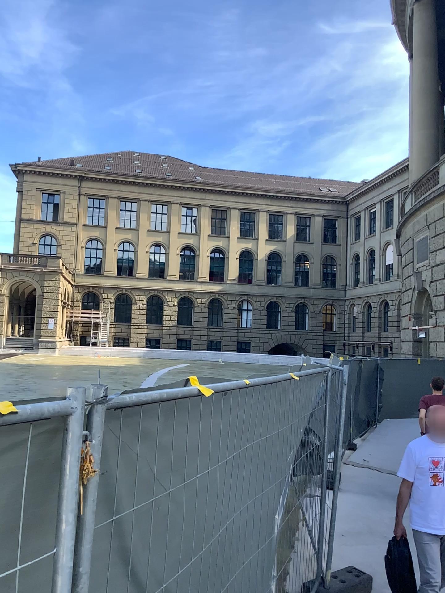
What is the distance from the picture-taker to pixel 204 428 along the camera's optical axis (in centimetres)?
209

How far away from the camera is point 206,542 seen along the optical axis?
228 centimetres

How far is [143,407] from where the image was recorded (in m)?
1.53

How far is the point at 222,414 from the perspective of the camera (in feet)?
7.26

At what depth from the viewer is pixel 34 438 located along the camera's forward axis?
1.11 meters

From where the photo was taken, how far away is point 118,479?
1454mm

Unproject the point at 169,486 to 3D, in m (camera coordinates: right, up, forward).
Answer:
(-0.20, -0.75, 1.89)

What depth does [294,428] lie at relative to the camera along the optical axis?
322 centimetres

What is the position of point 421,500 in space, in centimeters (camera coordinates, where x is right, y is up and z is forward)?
(148, -155, 364)

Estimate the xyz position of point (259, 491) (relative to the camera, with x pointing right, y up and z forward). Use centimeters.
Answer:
(21, -113, 276)

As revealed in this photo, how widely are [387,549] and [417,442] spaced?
87 cm

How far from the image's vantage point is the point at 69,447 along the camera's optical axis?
1119 mm

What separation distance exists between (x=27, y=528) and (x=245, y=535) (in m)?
1.99

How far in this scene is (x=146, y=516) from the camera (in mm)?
1851
